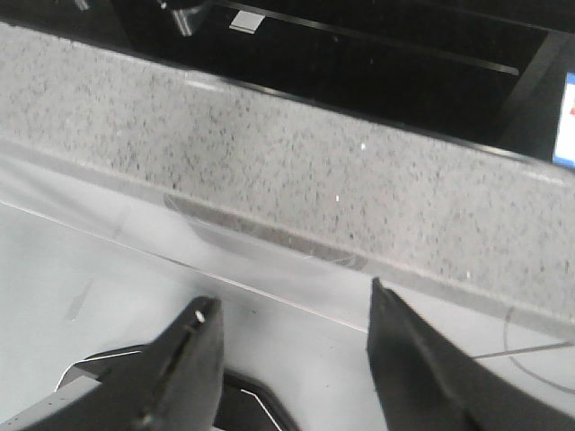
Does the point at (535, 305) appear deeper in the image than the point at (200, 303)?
Yes.
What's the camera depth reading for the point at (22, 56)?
12.4 in.
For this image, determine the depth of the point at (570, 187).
10.1 in.
